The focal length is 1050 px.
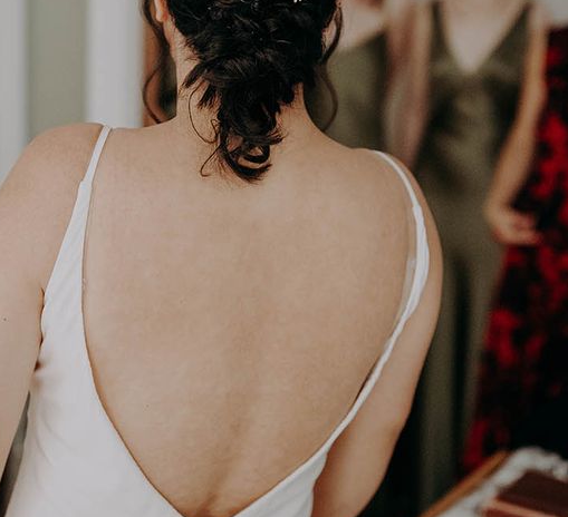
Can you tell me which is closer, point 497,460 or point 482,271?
point 497,460

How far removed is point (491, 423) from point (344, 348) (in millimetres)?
2172

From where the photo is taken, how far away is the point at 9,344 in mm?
937

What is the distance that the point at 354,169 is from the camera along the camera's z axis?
102 cm

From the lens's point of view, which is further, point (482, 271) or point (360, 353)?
point (482, 271)

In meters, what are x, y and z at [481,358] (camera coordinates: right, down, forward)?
(0.59, 0.30, 3.13)

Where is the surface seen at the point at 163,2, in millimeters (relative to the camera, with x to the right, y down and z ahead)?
(-110, -234, 948)

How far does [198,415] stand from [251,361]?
7cm

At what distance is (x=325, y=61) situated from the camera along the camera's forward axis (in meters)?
1.02

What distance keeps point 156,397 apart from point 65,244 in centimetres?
17

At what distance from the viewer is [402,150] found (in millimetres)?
3226

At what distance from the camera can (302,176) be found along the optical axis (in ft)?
3.23

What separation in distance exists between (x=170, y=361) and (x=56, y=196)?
0.19 m

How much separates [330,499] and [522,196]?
1.94m

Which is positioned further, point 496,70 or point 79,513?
point 496,70

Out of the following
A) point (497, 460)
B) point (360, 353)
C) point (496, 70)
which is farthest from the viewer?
point (496, 70)

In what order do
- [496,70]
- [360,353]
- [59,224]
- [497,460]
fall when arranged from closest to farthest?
[59,224] → [360,353] → [497,460] → [496,70]

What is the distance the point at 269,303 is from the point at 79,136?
0.23 metres

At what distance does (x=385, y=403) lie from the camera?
3.93 ft

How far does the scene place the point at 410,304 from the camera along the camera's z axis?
1096 mm

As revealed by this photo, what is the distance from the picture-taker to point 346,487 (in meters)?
1.29

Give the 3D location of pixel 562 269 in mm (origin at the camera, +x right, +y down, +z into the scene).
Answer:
(799, 30, 2998)

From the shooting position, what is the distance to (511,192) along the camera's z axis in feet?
10.1
